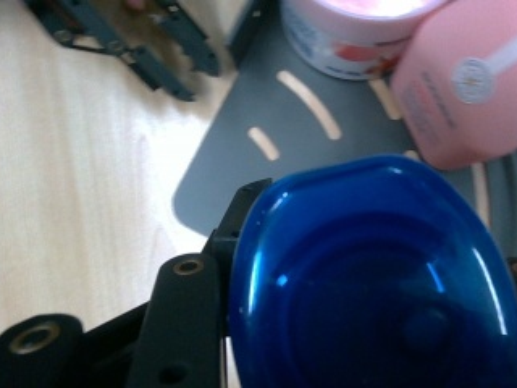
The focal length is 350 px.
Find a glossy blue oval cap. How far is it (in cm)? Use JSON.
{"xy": [374, 303], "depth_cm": 6.6}
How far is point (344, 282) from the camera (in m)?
0.07
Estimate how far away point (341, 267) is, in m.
0.07
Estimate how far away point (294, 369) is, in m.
0.06
